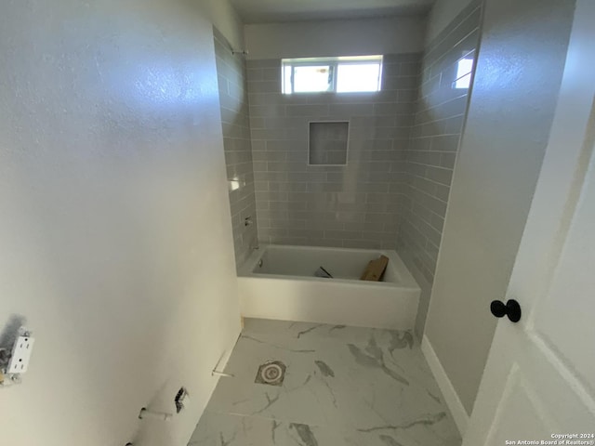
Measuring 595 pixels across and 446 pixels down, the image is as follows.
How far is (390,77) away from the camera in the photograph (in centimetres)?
217

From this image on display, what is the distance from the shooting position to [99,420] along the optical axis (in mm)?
759

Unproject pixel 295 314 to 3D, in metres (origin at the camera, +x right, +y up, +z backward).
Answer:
(-0.02, -0.79, -2.14)

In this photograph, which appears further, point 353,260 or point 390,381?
point 353,260

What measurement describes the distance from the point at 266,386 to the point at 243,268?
913 millimetres

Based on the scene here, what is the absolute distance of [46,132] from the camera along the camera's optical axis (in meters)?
0.58

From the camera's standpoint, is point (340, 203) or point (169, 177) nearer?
point (169, 177)

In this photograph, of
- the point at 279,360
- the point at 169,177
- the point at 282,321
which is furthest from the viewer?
the point at 282,321

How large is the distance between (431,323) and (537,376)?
44.5 inches

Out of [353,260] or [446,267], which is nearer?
[446,267]

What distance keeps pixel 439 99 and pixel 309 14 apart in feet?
4.02

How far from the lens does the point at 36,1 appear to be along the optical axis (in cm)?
56

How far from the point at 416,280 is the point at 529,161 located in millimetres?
1248

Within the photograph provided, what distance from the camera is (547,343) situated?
636 mm

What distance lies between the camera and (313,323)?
6.97 ft

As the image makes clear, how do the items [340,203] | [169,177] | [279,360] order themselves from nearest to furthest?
[169,177]
[279,360]
[340,203]

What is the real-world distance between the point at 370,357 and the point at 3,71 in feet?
7.02

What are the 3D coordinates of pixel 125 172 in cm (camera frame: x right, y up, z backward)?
(-57, 17, -82)

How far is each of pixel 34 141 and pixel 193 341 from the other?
3.55ft

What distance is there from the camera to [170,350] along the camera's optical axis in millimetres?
1088

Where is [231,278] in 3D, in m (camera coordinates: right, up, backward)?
(-0.50, -0.42, -1.87)

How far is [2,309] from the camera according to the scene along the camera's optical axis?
0.51 m

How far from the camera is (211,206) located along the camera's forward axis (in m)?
1.46
